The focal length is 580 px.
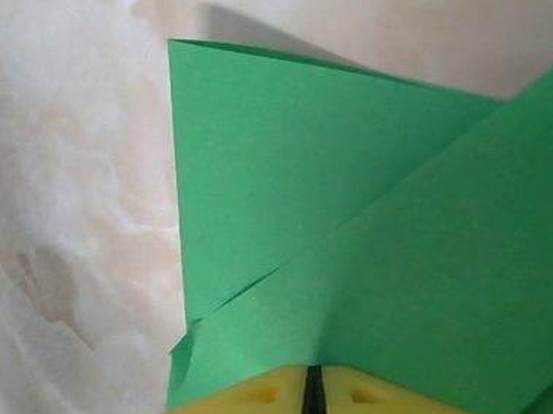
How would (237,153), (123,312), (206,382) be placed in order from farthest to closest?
(123,312)
(206,382)
(237,153)

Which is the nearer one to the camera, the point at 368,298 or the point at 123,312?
the point at 368,298

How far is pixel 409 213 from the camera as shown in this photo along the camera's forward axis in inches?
2.81

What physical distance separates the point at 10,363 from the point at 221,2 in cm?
18.6

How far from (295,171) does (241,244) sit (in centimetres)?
1.9

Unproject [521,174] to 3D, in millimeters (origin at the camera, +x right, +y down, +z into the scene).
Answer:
(26, -4, 60)

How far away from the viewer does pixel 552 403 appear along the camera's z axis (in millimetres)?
66

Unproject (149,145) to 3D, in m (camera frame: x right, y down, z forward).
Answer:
(-0.025, -0.012, 0.116)

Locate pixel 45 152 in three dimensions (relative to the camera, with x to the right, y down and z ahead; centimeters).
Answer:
(-6.0, -1.4, 15.3)

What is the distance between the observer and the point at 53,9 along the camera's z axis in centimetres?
13.0

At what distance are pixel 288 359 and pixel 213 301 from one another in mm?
20

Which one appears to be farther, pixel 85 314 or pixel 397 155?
pixel 85 314

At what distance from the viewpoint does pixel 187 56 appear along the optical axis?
0.09m

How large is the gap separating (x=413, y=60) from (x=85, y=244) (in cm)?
10.7

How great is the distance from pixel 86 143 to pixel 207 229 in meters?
0.05

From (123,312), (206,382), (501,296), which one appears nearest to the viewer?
(501,296)

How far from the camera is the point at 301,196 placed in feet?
0.28

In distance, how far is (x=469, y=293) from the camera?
68 mm

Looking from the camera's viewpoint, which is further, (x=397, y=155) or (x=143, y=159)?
(x=143, y=159)

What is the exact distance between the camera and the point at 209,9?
9.3 centimetres

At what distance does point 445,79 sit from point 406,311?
30 mm

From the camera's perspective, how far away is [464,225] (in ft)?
0.22

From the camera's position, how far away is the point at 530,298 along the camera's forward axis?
6.3 cm
